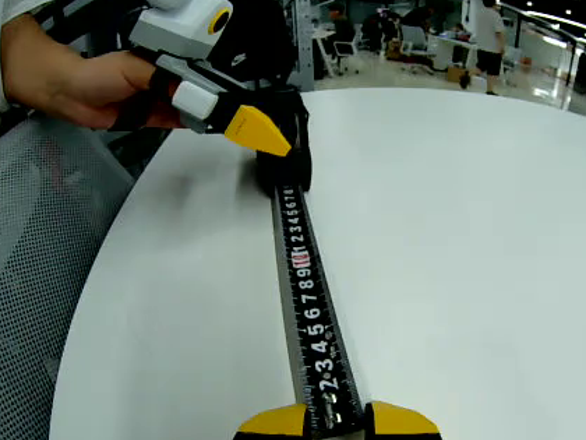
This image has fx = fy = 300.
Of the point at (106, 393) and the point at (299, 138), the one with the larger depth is the point at (299, 138).
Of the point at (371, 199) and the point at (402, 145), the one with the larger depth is the point at (402, 145).
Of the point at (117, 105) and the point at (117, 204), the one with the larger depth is the point at (117, 204).
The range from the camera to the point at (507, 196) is two hundred thirty-two millimetres.
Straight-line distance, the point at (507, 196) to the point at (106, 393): three hundred sixty-two millimetres.
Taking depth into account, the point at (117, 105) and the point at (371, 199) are two hundred fifty-two millimetres apart.
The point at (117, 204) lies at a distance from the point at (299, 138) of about two hundred thirty-nine millimetres.
